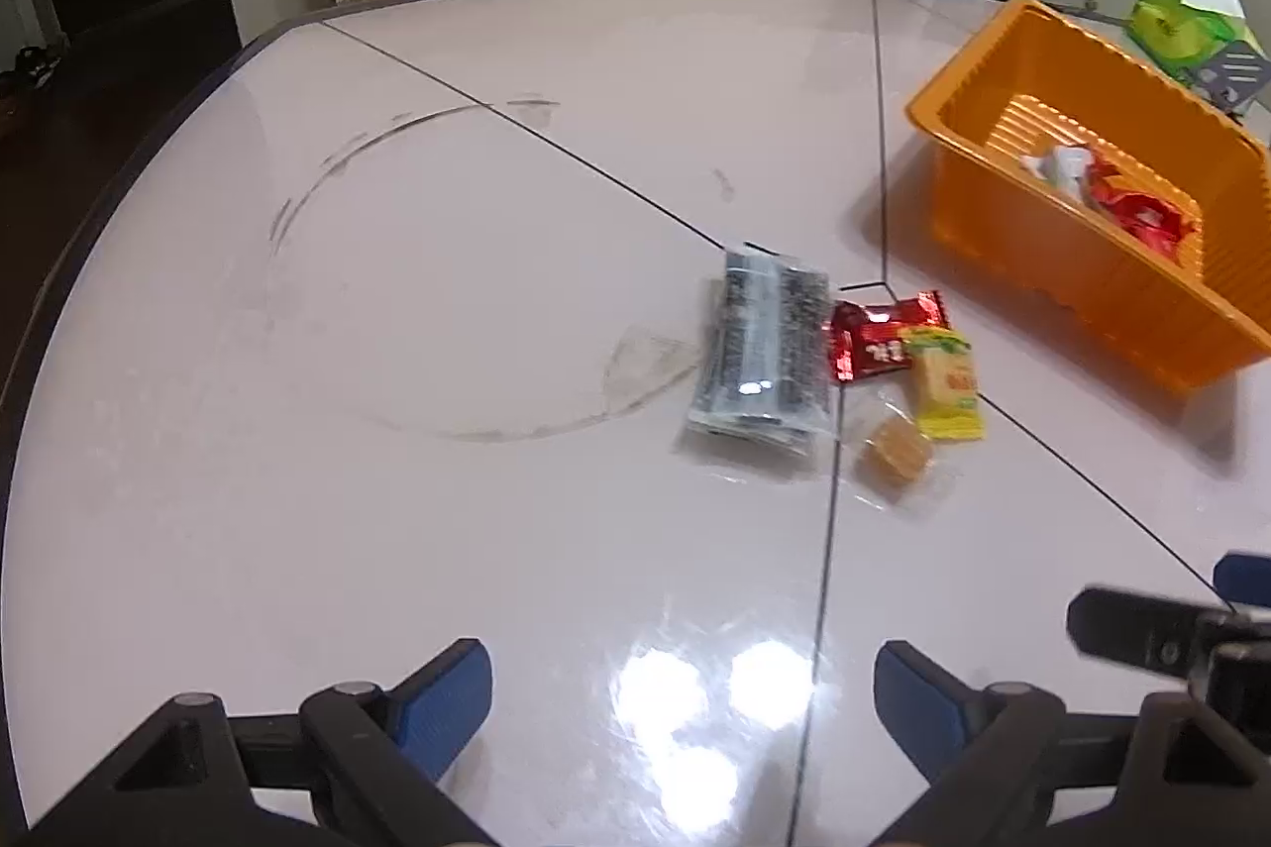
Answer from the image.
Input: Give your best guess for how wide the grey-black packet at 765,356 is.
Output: about 1.6 in
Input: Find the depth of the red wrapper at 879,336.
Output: about 10.7 in
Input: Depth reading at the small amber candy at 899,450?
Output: about 9.7 in
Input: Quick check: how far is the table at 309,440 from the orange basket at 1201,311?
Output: about 14.1 in
